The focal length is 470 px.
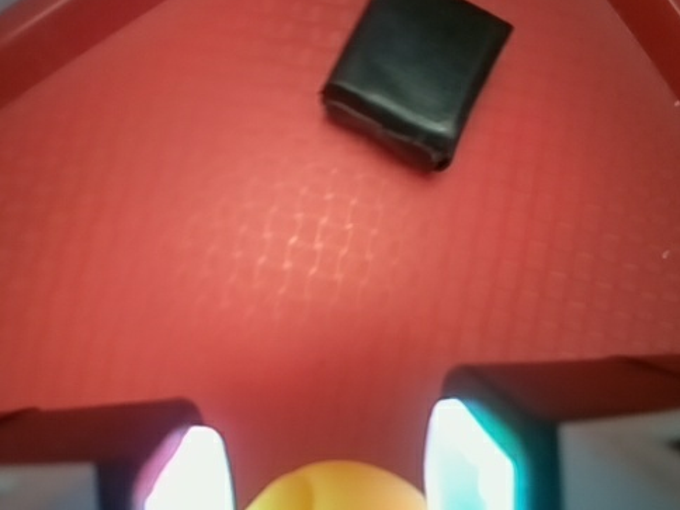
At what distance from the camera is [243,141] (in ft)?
0.504

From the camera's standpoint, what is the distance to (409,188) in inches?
6.06

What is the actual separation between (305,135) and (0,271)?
0.368ft

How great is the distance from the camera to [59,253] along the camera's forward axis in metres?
0.148

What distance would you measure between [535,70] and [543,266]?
67mm

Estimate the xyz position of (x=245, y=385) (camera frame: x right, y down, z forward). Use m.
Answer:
(-0.030, 0.042, 0.147)

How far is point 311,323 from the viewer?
14.9cm

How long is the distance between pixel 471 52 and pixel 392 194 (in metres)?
0.048

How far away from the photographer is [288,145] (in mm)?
154

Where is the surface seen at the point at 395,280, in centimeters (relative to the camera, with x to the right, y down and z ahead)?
(1.8, 0.8, 15.1)

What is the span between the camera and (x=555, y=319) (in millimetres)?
152

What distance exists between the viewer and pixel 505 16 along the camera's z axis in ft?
0.527

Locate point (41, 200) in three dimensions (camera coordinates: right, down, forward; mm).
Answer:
(-100, -19, 149)

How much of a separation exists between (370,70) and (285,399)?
0.103 metres

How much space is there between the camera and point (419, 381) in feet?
0.488

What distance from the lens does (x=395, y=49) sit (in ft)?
0.438

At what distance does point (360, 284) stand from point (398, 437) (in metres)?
0.051

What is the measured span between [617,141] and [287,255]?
4.71 inches
